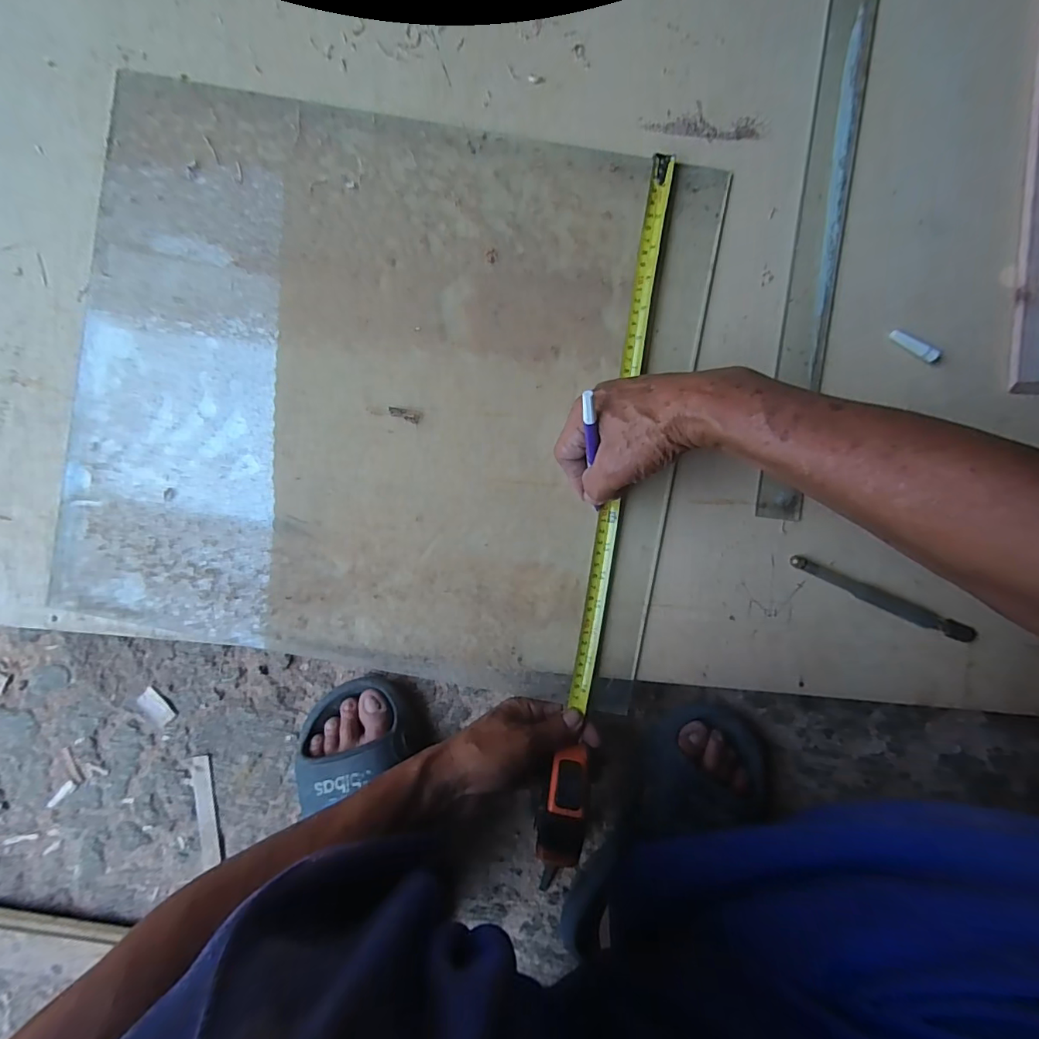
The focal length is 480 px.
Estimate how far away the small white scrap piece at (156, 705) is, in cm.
50.3
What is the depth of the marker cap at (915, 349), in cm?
40.1
